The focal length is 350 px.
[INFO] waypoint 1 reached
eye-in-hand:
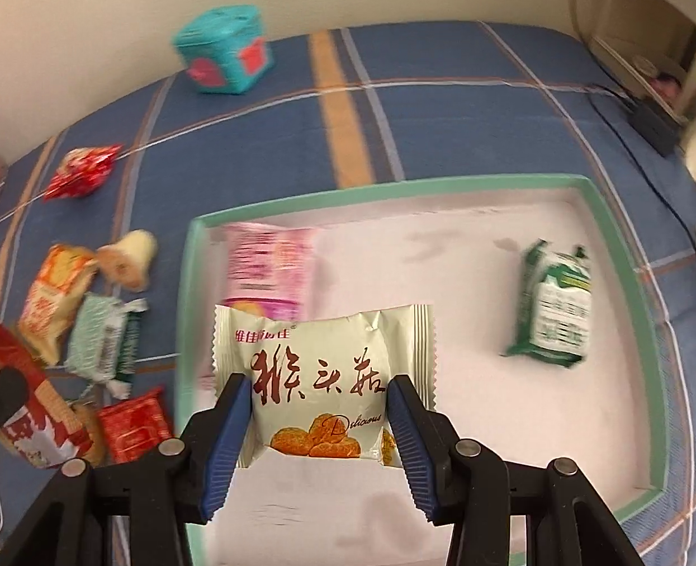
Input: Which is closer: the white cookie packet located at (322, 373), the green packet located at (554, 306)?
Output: the white cookie packet
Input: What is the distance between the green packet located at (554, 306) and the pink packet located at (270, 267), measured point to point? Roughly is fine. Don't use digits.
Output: sixteen centimetres
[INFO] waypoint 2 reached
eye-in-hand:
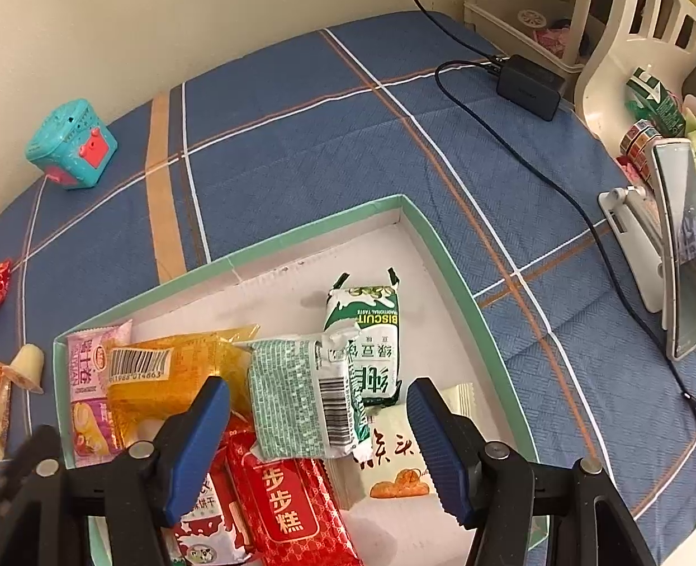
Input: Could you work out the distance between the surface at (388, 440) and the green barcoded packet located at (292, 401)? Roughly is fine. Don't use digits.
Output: six centimetres
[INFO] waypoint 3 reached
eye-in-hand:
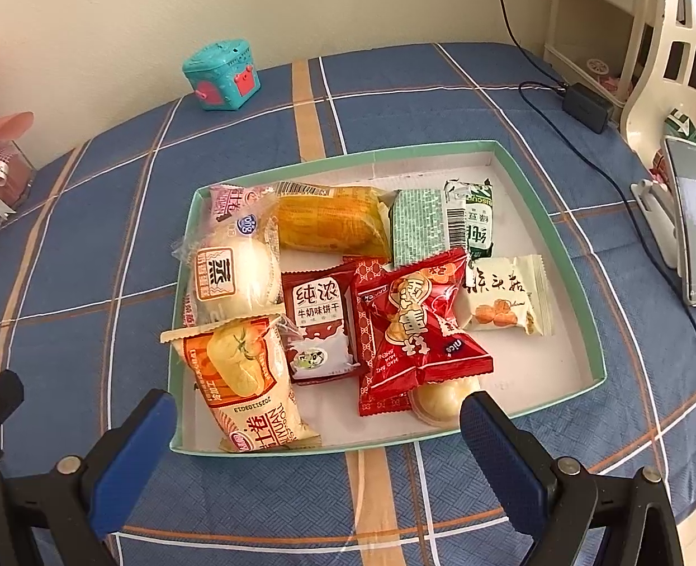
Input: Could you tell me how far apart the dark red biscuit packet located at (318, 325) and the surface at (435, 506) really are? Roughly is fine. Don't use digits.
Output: fourteen centimetres
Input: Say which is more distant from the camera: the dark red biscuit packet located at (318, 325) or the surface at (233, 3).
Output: the surface at (233, 3)
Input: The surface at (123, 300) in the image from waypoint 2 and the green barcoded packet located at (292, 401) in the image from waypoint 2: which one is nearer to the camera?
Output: the green barcoded packet located at (292, 401) in the image from waypoint 2
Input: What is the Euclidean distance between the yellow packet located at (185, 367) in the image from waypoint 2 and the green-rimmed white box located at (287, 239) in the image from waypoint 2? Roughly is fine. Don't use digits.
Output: ten centimetres
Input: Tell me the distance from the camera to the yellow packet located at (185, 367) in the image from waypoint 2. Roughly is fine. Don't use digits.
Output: sixteen centimetres
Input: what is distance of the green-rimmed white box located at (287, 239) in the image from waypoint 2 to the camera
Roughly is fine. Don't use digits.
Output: twenty-one centimetres
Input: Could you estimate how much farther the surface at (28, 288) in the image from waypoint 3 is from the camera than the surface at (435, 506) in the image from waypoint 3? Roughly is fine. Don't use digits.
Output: thirteen centimetres
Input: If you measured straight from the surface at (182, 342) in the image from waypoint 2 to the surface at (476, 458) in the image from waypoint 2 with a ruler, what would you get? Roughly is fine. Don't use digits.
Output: sixteen centimetres
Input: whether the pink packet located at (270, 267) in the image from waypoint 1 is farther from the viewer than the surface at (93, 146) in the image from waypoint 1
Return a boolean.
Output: false
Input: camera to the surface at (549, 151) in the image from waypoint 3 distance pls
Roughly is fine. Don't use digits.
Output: thirty-one centimetres
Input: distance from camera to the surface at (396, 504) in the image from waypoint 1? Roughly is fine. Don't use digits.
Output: sixteen centimetres
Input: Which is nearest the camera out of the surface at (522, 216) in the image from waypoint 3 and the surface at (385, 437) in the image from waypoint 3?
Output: the surface at (385, 437) in the image from waypoint 3
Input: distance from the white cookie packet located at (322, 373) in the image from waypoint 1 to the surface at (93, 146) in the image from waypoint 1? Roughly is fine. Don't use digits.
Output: forty-two centimetres
